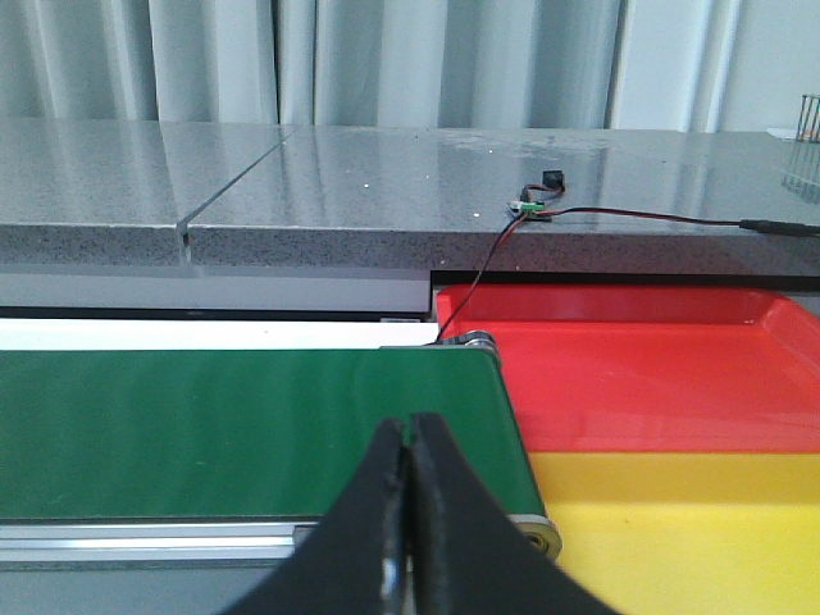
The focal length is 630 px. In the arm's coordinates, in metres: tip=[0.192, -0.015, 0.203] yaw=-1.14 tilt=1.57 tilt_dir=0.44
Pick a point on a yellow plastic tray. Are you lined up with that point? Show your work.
Yellow plastic tray: pixel (692, 514)
Spot straight below the gripper: below the picture
Error right in the picture ≈ 0.155 m
Error up in the picture ≈ 0.203 m
Picture right, in the arm's axes = (cos(yaw), sin(yaw)) = (cos(-1.14), sin(-1.14)) = (0.418, -0.909)
Picture up, in the arm's axes = (-sin(yaw), cos(yaw)) = (0.909, 0.418)
Move = error right * picture right + error up * picture up = 0.155 * (0.418, -0.909) + 0.203 * (0.909, 0.418) = (0.249, -0.056) m
New position = tip + move = (0.192, -0.015) + (0.249, -0.056) = (0.441, -0.071) m
Distance to move = sqrt(0.249^2 + (-0.056)^2) = 0.255 m
Lined up (within 0.02 m)? 0.255 >= 0.02, so no
